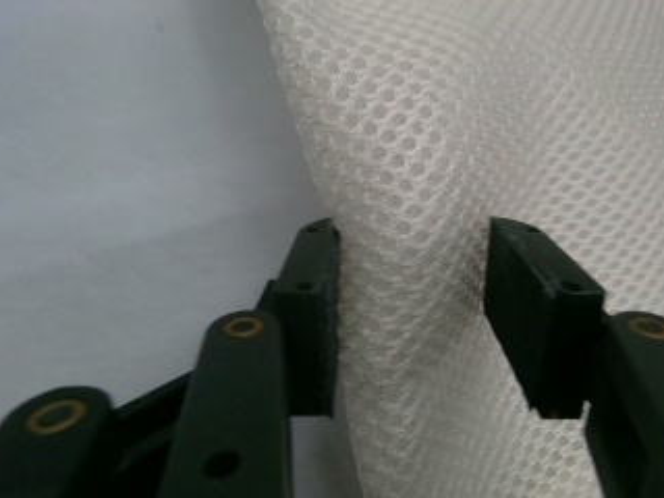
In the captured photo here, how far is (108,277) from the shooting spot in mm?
110

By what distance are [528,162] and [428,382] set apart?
0.230 ft

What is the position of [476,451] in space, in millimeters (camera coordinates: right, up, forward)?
(34, -47, 102)

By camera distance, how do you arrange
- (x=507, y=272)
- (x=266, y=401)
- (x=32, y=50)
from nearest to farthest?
(x=266, y=401)
(x=507, y=272)
(x=32, y=50)

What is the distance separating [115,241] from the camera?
4.40 inches

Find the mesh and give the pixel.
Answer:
(573,133)

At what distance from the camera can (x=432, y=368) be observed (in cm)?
9.8

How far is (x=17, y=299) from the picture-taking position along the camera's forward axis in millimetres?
104

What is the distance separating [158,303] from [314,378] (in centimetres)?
5.4

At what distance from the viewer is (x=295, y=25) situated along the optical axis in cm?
9.5

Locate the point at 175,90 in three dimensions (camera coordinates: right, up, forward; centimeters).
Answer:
(-4.2, 4.2, 12.4)

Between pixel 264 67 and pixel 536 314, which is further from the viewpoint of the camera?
pixel 264 67

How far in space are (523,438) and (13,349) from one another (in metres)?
0.12

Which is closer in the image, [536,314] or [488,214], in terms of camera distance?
[536,314]

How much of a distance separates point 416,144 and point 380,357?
0.05 meters

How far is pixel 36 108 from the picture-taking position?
0.11 metres

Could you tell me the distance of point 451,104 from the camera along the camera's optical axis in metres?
0.10

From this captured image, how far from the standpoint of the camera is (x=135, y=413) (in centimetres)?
6.6
